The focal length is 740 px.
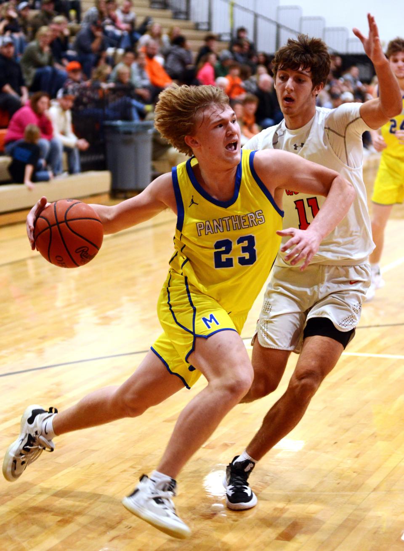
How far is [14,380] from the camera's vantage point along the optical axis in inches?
186

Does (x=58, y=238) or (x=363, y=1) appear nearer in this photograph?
(x=58, y=238)

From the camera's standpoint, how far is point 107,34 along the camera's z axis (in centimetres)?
1505

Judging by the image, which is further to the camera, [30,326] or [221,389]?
[30,326]

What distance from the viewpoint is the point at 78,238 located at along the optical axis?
309 centimetres

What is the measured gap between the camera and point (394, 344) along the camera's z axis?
17.5 ft

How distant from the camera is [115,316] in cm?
610

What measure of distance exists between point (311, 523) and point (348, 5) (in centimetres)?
2435

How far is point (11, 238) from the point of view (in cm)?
941

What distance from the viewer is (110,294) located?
6805 mm

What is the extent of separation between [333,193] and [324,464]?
4.38 ft

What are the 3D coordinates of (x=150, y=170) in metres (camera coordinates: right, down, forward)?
(-0.88, -1.77, 12.59)

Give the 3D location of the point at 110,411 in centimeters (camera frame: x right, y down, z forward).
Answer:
(-38, 57, 311)

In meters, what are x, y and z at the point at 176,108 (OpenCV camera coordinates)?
(-0.10, -0.66, 2.95)

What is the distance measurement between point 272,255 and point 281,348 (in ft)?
1.46

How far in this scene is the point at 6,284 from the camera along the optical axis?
7.21 metres

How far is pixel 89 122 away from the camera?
12148mm

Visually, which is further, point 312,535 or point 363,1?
point 363,1

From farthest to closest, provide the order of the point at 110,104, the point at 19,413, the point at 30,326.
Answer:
1. the point at 110,104
2. the point at 30,326
3. the point at 19,413

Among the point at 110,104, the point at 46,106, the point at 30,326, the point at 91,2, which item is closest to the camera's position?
the point at 30,326

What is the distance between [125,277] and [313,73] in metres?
4.34

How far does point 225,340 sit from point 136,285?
4.33m

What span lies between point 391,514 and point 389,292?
4029 millimetres
